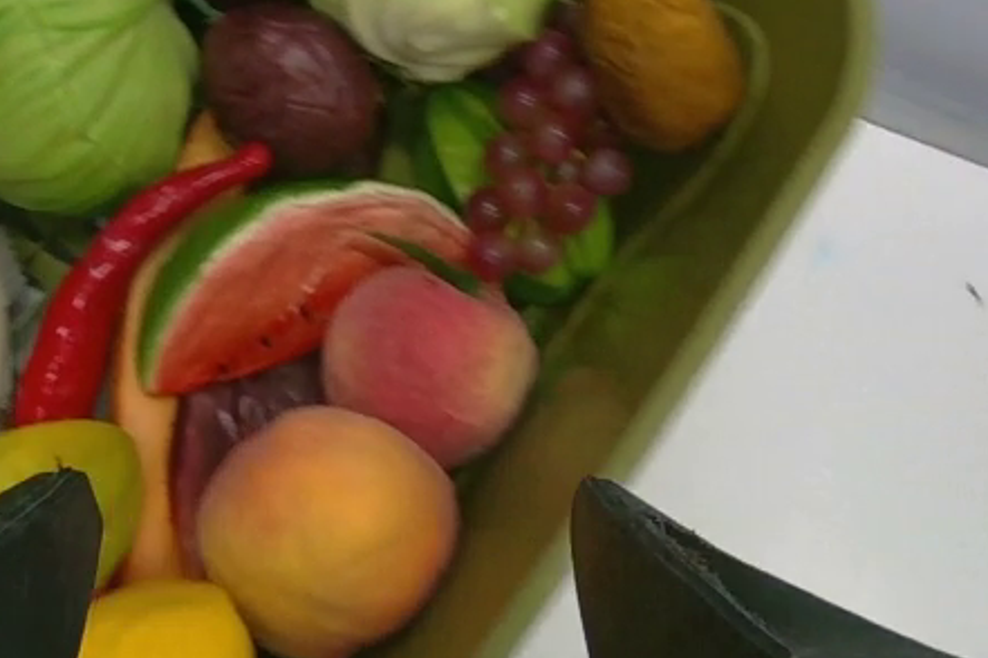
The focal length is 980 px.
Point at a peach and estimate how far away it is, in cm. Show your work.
Position in the image: (429, 352)
Edge pixels: (338, 307), (521, 407)
Apparent size = sqrt((521 - 338)^2 + (407 - 307)^2) = 209 px
Actual size ≈ 6.9 cm
Depth = focal length * actual size / apparent size = 980 * 6.9 / 209 = 32.4 cm
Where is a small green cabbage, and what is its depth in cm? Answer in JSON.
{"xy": [52, 48], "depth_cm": 29.2}
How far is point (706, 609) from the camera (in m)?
0.090
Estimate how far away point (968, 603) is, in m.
0.446
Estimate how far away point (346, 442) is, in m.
0.277
